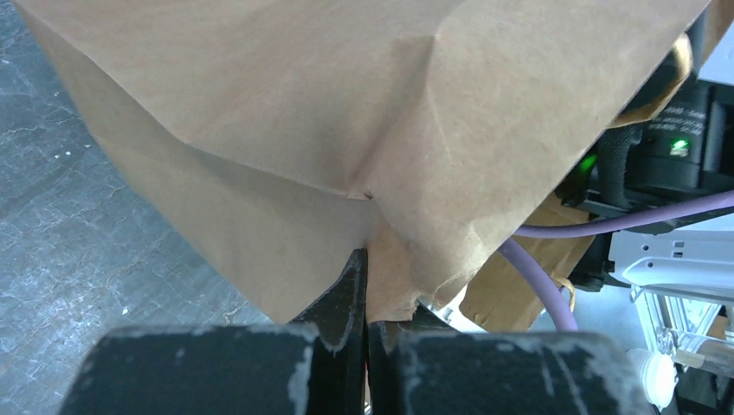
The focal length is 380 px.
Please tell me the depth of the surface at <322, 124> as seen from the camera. The camera is 0.126 metres from the surface at <322, 124>.
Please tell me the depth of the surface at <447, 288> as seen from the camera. The camera is 0.091 metres from the surface at <447, 288>.
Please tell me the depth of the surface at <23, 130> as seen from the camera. The camera is 0.274 metres from the surface at <23, 130>.
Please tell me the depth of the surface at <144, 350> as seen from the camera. The camera is 0.032 metres from the surface at <144, 350>.
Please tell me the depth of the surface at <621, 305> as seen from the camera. The camera is 0.726 metres from the surface at <621, 305>.
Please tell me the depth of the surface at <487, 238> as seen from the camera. The camera is 0.089 metres from the surface at <487, 238>.
